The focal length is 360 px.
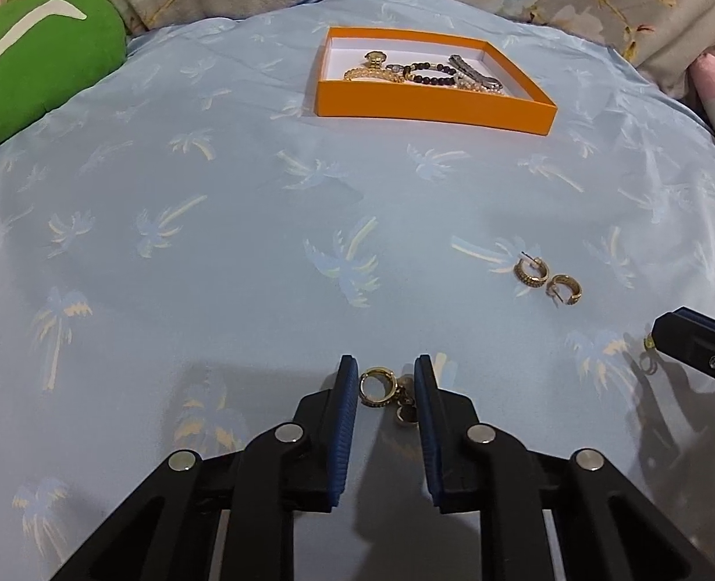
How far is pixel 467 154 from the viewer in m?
0.232

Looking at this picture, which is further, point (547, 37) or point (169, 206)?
point (547, 37)

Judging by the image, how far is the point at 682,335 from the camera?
0.358 ft

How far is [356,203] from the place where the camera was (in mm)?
191

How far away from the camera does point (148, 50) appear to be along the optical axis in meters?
0.362

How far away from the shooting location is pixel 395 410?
0.124 m

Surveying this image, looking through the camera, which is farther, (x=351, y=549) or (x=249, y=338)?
(x=249, y=338)

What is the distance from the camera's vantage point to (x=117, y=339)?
0.133 metres

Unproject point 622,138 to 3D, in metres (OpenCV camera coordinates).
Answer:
(0.288, -0.165, 0.286)

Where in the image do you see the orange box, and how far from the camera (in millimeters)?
(431, 111), 255 millimeters

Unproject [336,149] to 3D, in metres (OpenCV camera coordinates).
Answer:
(-0.015, -0.093, 0.225)

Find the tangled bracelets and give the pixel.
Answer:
(426, 72)

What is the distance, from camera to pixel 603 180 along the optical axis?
0.760ft

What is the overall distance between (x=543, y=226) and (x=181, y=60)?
433 millimetres

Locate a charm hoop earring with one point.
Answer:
(372, 388)

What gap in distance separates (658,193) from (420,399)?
0.305m

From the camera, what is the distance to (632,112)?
35.8 centimetres

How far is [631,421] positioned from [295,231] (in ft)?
0.605

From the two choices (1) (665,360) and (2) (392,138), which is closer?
(1) (665,360)

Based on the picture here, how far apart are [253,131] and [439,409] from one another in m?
0.233
